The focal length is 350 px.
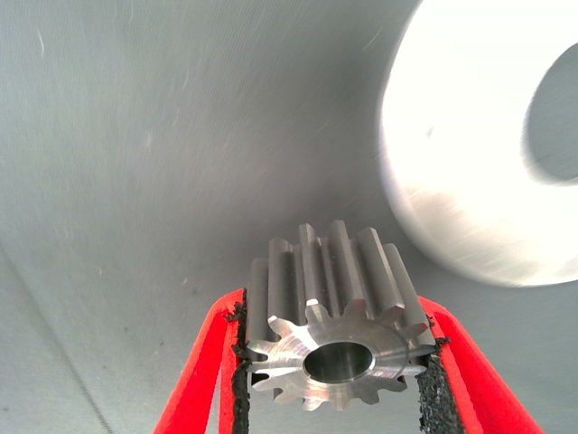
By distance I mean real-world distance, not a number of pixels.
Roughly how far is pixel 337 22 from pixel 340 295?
86 mm

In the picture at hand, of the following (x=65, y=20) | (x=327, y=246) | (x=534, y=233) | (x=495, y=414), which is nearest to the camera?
(x=495, y=414)

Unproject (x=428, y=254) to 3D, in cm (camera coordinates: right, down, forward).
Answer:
(5.5, 1.4, 14.5)

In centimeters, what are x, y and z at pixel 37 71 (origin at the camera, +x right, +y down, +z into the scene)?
(-8.3, -4.8, 11.1)

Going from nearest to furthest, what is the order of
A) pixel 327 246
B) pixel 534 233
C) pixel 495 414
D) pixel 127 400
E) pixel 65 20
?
pixel 495 414, pixel 327 246, pixel 65 20, pixel 534 233, pixel 127 400

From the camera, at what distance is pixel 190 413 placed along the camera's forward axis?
0.060 meters

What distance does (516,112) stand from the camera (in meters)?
0.120

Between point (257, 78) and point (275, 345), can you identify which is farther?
point (257, 78)

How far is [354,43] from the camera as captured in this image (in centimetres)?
11.2

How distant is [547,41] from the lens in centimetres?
11.0

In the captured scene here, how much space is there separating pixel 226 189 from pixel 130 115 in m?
0.041

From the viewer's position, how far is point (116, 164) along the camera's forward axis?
125 millimetres

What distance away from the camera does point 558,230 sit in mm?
138

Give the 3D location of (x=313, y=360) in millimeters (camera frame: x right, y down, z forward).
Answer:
(4, 32, 81)

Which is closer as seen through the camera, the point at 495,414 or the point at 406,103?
the point at 495,414

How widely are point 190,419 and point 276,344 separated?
21 mm

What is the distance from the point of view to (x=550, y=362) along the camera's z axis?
0.580 feet

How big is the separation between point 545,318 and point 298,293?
15.1cm

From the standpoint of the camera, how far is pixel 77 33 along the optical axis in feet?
0.353

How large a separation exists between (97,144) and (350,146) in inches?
3.51

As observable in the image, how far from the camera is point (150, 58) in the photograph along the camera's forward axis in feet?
0.367

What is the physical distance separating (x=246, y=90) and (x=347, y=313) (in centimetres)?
8.2

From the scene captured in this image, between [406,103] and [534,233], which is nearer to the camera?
[406,103]
